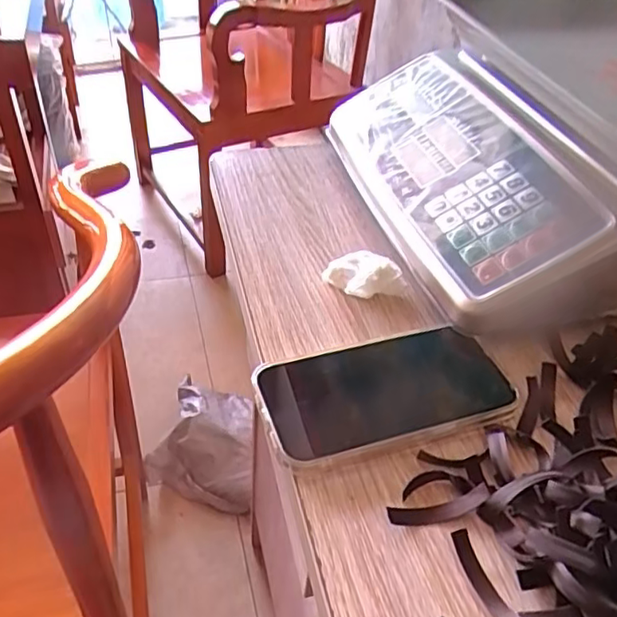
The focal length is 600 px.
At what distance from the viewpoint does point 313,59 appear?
146.8 centimetres

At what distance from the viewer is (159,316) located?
4.742 feet

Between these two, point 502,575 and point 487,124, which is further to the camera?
point 487,124

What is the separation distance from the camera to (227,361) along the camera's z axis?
1.35 metres

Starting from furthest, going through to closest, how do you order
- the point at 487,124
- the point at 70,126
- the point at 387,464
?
the point at 70,126
the point at 487,124
the point at 387,464

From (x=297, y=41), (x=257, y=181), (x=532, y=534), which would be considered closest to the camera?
(x=532, y=534)

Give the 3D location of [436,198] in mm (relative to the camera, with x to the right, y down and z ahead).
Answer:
(95, -81, 445)

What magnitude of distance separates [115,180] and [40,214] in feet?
1.67

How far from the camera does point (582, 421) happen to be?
0.34 metres

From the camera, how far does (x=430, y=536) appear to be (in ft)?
0.98

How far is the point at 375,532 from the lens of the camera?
29.8 cm

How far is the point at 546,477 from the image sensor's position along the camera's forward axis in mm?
310

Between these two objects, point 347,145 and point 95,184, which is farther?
point 95,184

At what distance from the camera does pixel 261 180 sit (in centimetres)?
54.9

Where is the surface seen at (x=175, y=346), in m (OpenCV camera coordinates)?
(-0.306, 0.087, 1.386)

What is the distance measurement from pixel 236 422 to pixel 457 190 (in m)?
0.80

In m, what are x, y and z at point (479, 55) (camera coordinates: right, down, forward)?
(0.156, -0.232, 0.550)

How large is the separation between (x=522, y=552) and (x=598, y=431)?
0.10 metres

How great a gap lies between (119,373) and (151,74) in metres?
0.95

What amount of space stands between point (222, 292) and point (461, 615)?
4.247ft

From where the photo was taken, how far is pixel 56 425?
34.5 cm

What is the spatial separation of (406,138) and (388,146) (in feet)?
0.05

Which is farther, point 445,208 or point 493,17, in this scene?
point 493,17
